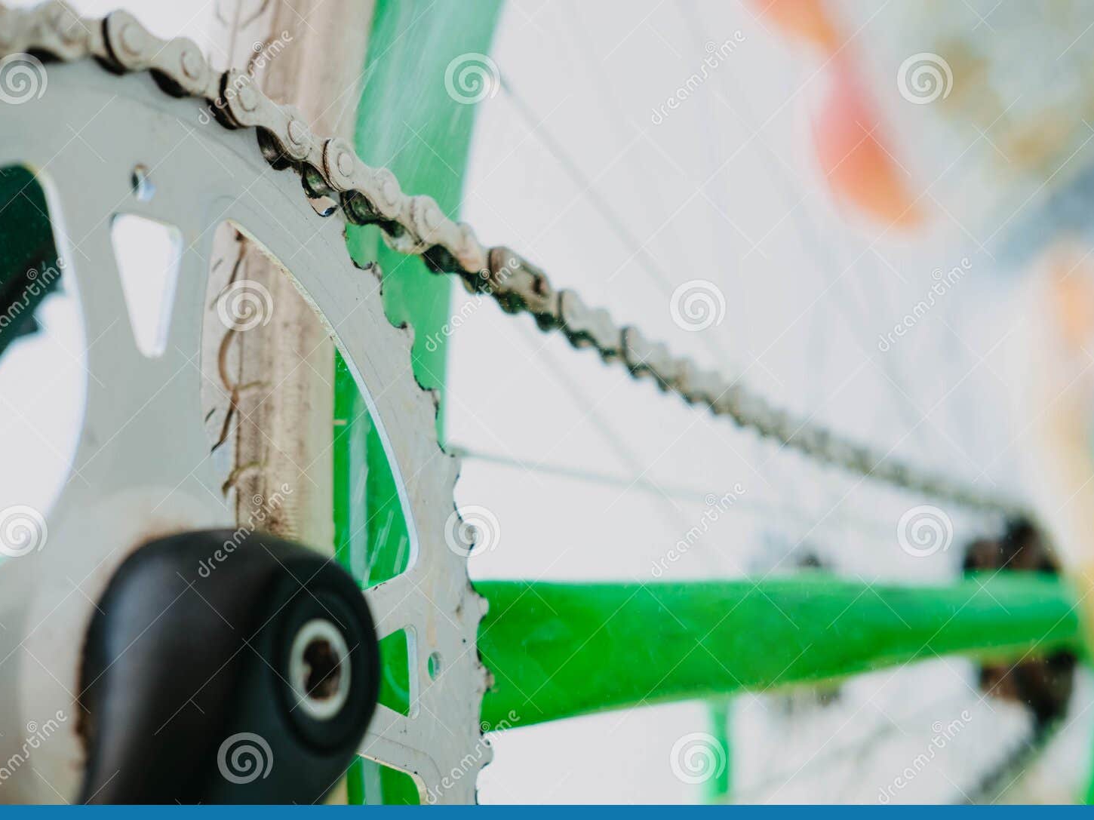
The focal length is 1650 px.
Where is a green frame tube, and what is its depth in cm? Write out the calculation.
Position in the image: (742, 637)
Edge pixels: (480, 655), (1070, 612)
Size in pixels = √((1070 - 480)² + (655 - 612)²) = 592 px
Actual size ≈ 16.3 cm
Distance from the camera = focal length · actual size / size in pixels = 1650 · 16.3 / 592 = 45.4 cm
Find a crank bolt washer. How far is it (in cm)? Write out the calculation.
Position in the image: (320, 669)
Edge pixels: (317, 618), (323, 720)
Size in pixels = √((323 - 317)² + (720 - 618)²) = 102 px
Actual size ≈ 1.8 cm
Distance from the camera = focal length · actual size / size in pixels = 1650 · 1.8 / 102 = 29.1 cm
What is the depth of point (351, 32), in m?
0.43
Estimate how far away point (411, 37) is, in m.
0.44
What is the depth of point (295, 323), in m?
0.41
